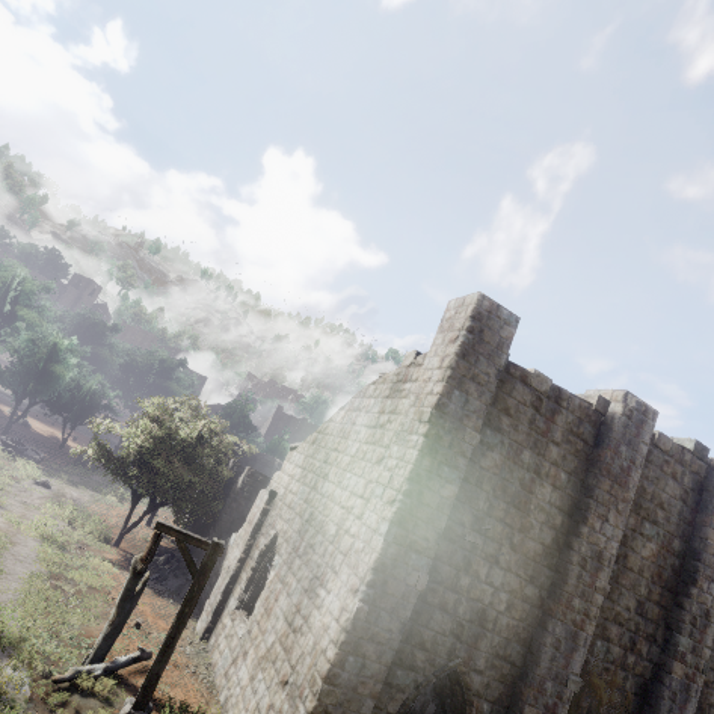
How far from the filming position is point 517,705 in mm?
11183

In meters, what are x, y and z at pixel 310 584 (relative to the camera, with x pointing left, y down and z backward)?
(1.26, 6.07, -12.60)

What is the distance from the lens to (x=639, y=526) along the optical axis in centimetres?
1325

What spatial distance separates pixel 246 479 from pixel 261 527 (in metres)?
5.43

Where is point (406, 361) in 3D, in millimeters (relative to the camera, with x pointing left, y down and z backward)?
(-1405, 150, -13897)

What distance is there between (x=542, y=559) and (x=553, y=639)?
177cm

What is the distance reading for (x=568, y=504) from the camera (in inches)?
489

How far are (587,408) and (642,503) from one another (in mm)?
3164

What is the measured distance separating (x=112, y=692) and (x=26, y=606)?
14.0ft

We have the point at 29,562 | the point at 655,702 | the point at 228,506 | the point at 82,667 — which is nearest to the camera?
the point at 82,667

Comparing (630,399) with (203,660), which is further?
(203,660)

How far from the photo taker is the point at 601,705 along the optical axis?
40.2 feet

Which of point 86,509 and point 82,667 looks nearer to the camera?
point 82,667

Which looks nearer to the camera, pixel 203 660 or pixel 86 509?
pixel 203 660

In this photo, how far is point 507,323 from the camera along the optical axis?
38.4 ft

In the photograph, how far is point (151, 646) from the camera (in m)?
15.1

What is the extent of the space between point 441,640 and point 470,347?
263 inches

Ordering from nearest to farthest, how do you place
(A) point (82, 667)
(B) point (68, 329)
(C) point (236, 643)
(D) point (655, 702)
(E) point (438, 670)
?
(E) point (438, 670) → (A) point (82, 667) → (D) point (655, 702) → (C) point (236, 643) → (B) point (68, 329)

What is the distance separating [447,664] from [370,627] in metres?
2.45

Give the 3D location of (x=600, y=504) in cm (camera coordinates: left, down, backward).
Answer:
(-607, 373, -1228)

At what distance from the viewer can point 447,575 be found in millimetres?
11020

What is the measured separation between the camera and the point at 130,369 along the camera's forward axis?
63.8m

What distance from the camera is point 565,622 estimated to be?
11629 mm
